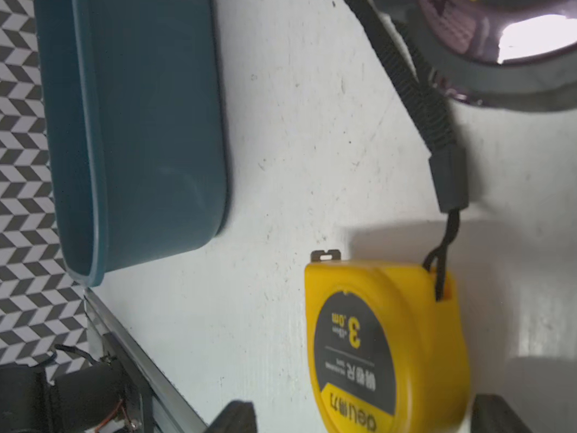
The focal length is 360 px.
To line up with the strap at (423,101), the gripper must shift right.
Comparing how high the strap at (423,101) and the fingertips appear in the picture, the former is higher.
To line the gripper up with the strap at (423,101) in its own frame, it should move 2 cm right and 7 cm up.
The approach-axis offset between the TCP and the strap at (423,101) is 4 cm.
